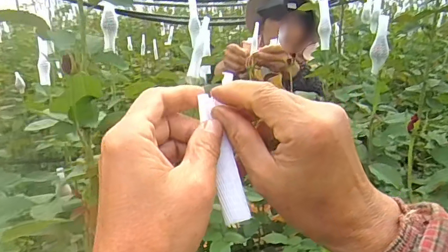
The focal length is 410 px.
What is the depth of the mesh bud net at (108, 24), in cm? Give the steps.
Edge pixels: (111, 3), (107, 52)
Physical span ~ 8.0 cm
Apparent span = sqrt((111 - 107)**2 + (52 - 3)**2) = 49 px
Distance = focal length * physical span / apparent span = 410 * 8.0 / 49 = 66.9 cm
